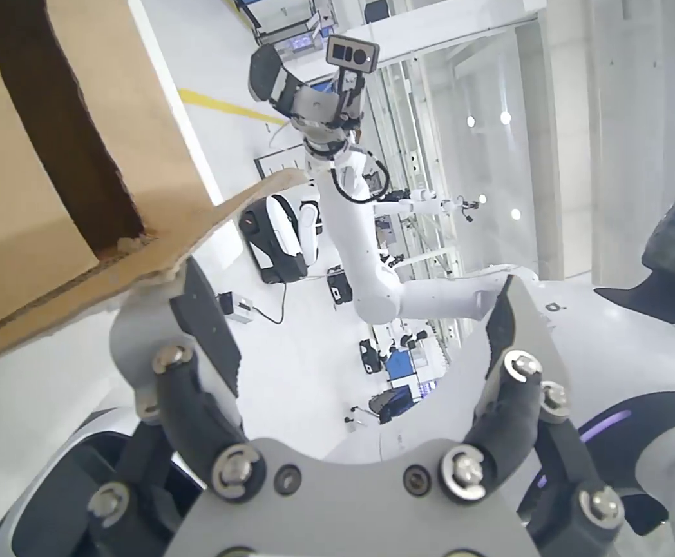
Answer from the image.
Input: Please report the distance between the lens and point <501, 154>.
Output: about 20.5 feet
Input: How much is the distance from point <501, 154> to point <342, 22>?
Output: about 13.6 feet
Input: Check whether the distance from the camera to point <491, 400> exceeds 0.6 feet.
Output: no
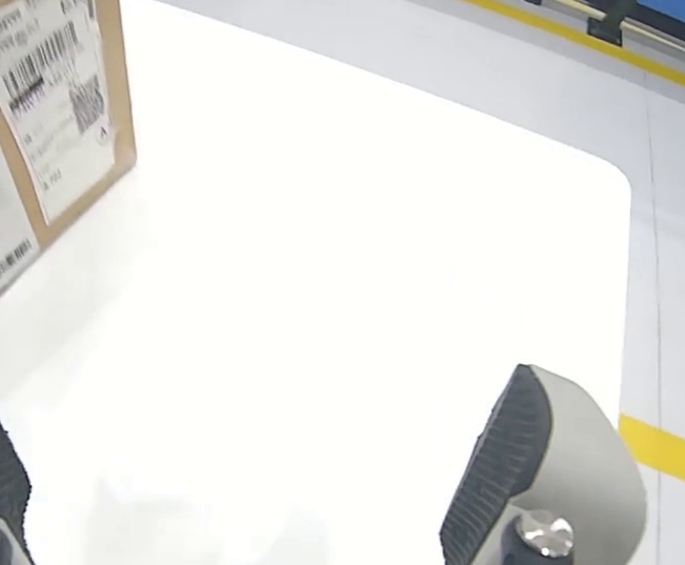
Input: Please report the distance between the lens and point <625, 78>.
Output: about 6.3 feet
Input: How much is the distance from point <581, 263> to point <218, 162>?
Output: about 0.9 feet
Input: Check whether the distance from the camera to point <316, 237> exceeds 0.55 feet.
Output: yes
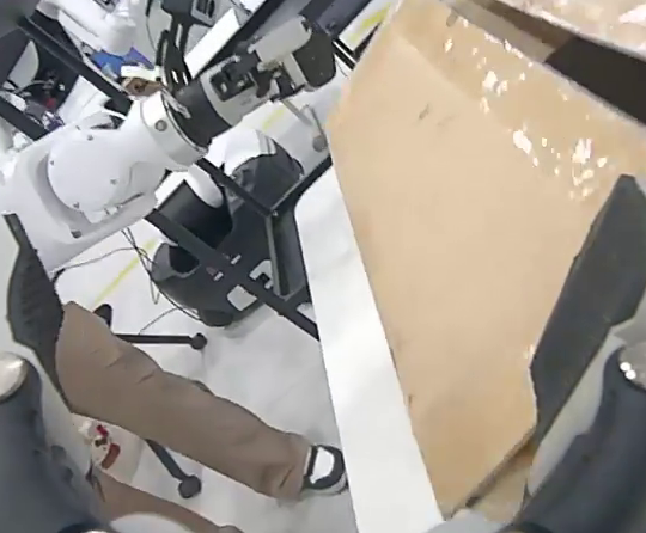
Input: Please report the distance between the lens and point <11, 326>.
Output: about 0.3 feet
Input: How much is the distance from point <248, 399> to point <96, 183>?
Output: about 3.7 feet
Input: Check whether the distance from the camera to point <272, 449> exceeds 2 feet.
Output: yes
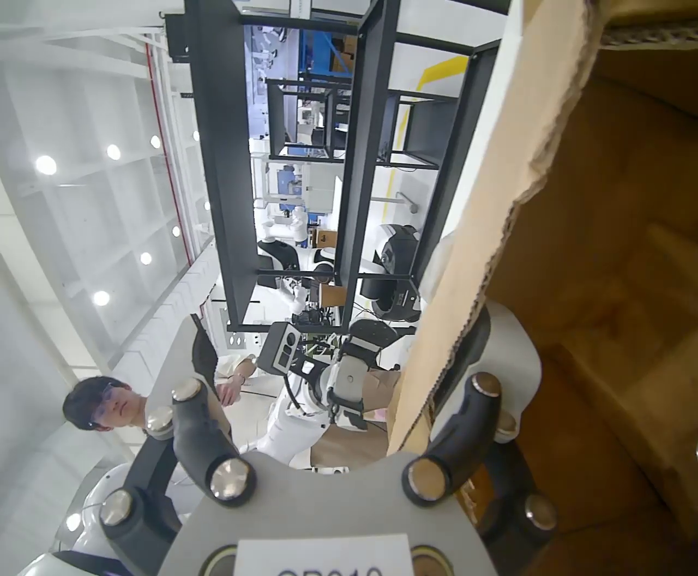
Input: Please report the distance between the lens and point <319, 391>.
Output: about 1.3 feet
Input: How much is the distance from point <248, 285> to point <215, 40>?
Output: about 1.9 feet
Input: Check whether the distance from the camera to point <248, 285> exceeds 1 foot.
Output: yes
